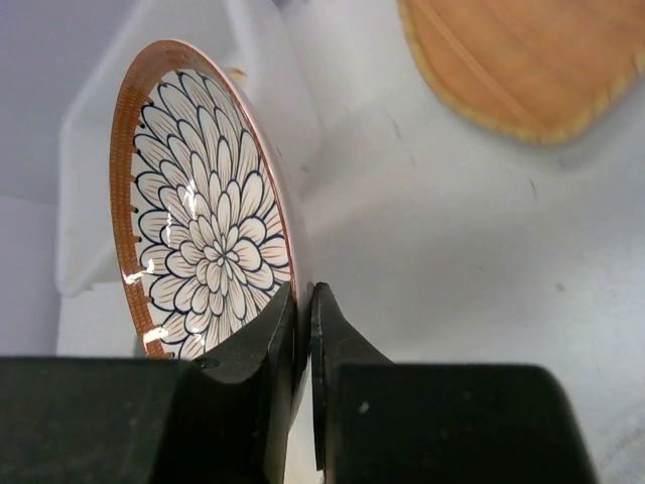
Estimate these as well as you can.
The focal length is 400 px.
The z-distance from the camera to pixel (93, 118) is 59.1 centimetres.
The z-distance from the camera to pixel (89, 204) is 54.3 centimetres.
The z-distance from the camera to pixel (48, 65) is 56.2 centimetres.
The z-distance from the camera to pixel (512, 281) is 27.4 centimetres.
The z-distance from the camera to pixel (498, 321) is 27.5 centimetres.
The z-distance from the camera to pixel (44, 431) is 3.1 centimetres.
